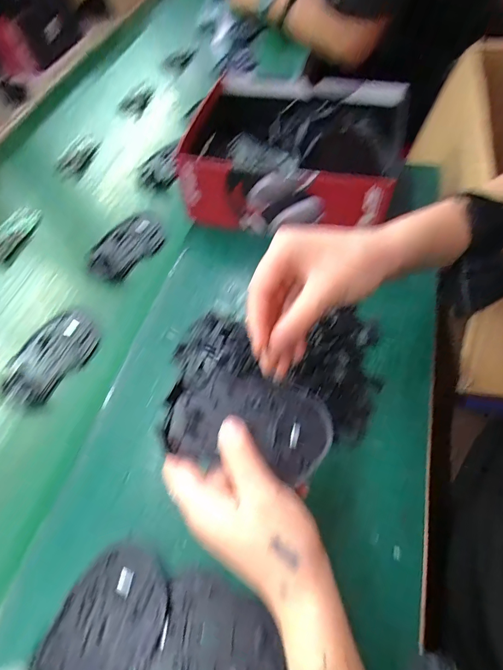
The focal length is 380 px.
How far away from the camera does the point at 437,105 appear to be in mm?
711

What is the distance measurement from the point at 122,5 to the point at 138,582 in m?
1.353

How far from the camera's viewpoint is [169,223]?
49.9 centimetres

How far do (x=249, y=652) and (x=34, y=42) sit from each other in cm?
122.2

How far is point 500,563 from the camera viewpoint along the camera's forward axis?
391 mm

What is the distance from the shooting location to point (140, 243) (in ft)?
1.581

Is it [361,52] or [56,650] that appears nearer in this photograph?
[56,650]

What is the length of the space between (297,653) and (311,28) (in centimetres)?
91.3

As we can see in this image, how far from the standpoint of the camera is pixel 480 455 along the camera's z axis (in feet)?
1.372

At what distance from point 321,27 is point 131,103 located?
369 mm

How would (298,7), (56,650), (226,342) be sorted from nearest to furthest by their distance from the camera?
(56,650) < (226,342) < (298,7)

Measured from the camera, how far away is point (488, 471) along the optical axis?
1.364 feet

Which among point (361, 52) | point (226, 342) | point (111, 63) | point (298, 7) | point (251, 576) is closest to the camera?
point (251, 576)

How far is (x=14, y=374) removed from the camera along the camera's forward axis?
0.387m

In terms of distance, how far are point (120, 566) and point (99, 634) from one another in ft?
0.137

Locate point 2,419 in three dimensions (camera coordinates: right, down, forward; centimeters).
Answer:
(-24.1, 8.2, 36.7)

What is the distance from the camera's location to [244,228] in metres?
0.463

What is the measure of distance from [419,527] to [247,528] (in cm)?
15.8

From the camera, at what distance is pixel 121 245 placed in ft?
1.561

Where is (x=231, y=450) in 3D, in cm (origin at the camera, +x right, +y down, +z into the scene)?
(-1.3, 7.6, 24.9)

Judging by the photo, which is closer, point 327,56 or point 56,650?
point 56,650

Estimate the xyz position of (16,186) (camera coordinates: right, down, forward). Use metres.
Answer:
(-0.442, -0.279, 0.714)

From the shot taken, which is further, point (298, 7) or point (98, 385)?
point (298, 7)
